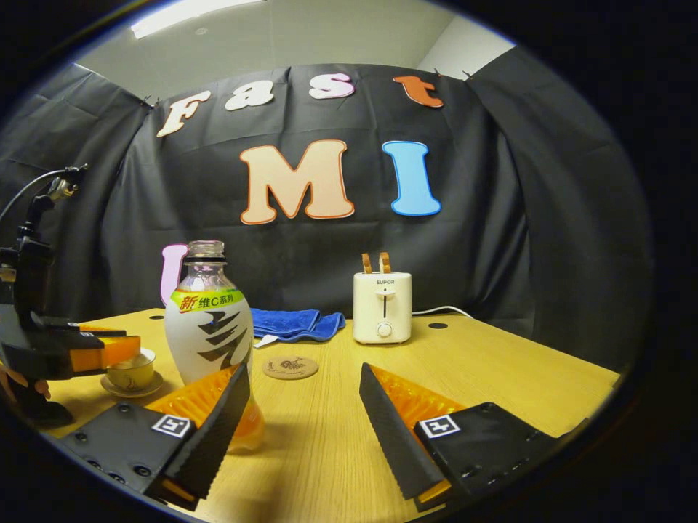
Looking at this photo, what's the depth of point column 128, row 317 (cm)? 51.6 cm
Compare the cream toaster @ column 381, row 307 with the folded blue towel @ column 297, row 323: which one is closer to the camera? The cream toaster
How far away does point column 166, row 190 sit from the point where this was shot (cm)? 71.4 cm
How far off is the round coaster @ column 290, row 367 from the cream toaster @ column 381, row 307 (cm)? 22.0 cm
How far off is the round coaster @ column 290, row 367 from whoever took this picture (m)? 0.340 m
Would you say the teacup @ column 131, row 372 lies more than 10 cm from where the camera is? Yes
